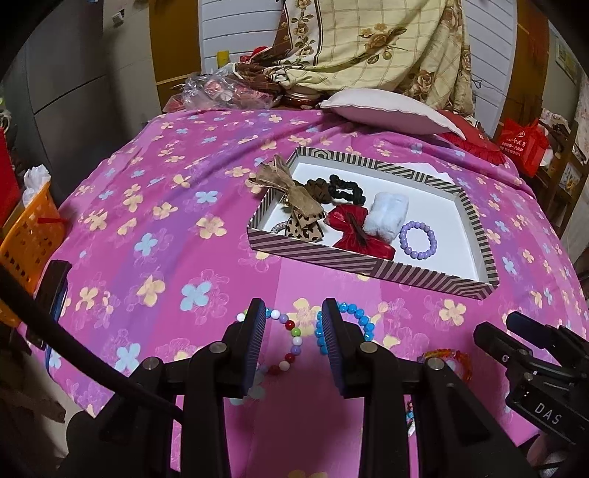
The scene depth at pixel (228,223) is 30.6 centimetres.
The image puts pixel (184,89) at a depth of 62.5 centimetres.
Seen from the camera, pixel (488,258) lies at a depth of 23.4 centimetres.
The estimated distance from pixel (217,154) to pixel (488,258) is 49.7 centimetres.
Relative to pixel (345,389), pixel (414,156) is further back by 42.1 centimetres.
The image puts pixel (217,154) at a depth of 39.7 centimetres.
